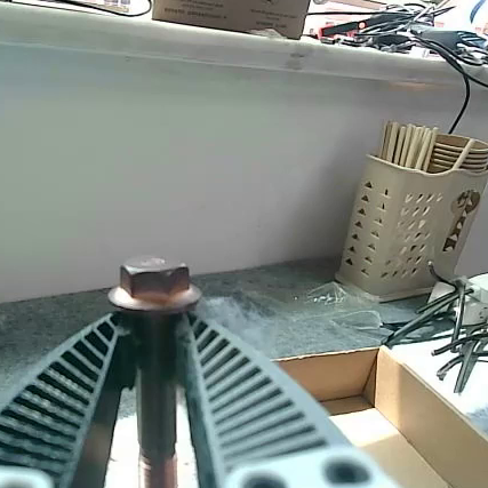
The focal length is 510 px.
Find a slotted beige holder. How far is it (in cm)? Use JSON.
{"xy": [414, 215], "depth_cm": 56.5}
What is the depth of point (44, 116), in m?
0.446
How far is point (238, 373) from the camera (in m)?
0.101
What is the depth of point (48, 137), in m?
0.455
